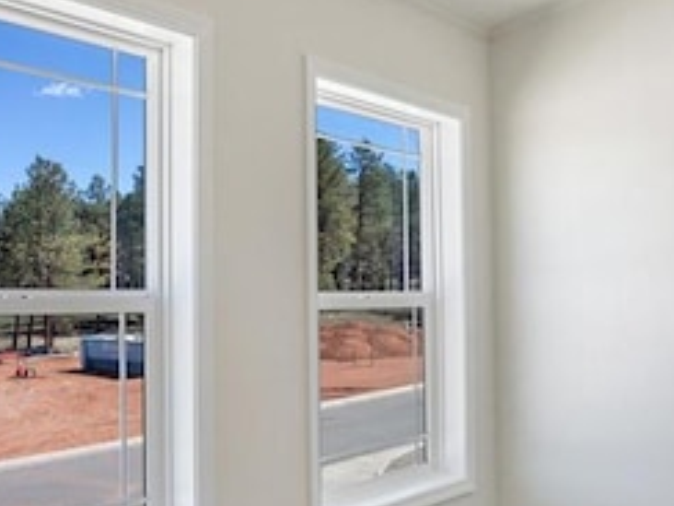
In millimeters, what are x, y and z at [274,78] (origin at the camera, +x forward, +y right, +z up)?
(2592, -209, 556)

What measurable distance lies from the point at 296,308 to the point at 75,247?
76 centimetres

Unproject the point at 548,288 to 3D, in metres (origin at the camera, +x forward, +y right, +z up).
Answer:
(3.40, 0.92, -0.17)

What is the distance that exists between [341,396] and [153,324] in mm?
948

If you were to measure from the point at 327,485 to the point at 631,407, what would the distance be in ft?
4.23

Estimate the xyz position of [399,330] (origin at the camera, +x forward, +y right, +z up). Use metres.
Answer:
(3.30, 0.26, -0.35)

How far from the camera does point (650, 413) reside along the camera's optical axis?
10.0 feet

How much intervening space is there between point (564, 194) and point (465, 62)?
2.42 ft

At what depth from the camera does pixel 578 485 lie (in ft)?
10.6

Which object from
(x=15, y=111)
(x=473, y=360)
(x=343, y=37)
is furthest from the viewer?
(x=473, y=360)

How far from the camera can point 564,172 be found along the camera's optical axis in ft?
11.2

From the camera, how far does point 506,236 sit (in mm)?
3564

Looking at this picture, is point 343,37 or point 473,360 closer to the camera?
point 343,37

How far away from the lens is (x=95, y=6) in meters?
2.12

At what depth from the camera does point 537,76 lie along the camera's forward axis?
3525mm

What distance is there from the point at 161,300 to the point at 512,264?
71.1 inches

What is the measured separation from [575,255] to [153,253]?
1877mm

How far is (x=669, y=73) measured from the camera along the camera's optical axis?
3132 millimetres

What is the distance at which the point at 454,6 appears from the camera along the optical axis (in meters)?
3.39

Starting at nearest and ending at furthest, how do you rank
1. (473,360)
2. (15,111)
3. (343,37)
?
(15,111)
(343,37)
(473,360)

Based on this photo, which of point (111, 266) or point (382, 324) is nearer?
point (111, 266)

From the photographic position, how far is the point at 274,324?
249 centimetres

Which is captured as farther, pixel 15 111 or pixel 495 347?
pixel 495 347
